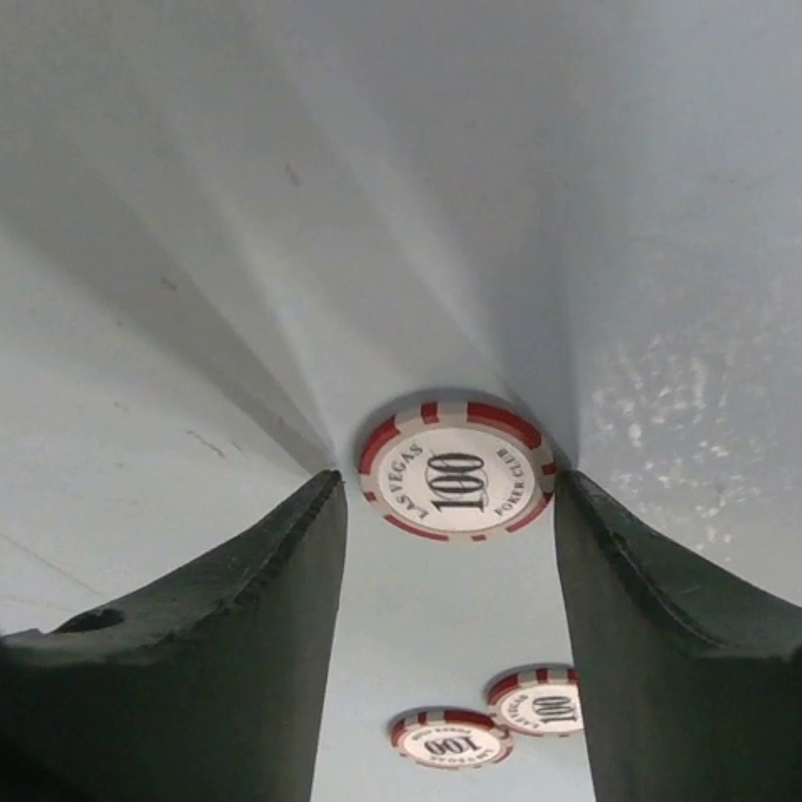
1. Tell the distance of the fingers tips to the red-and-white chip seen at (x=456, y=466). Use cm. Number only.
0.8
